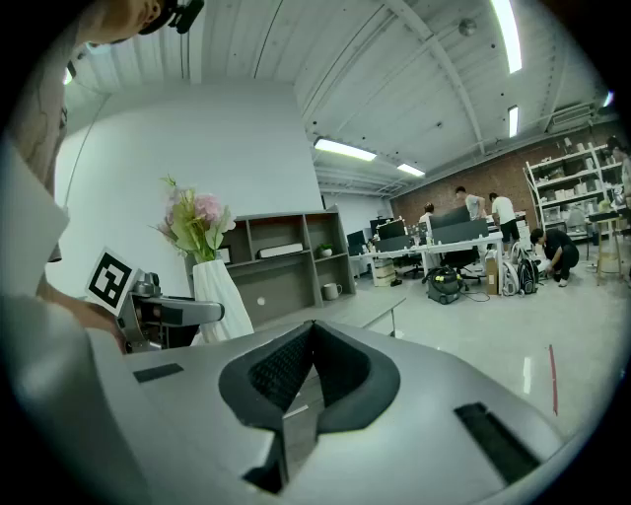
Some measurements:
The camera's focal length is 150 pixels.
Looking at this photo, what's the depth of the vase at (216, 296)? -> roughly 0.6 feet
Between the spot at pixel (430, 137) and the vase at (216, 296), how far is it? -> roughly 13.3 feet
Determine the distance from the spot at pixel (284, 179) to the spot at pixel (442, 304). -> roughly 7.9 feet
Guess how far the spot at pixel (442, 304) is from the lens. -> roughly 5.3 feet
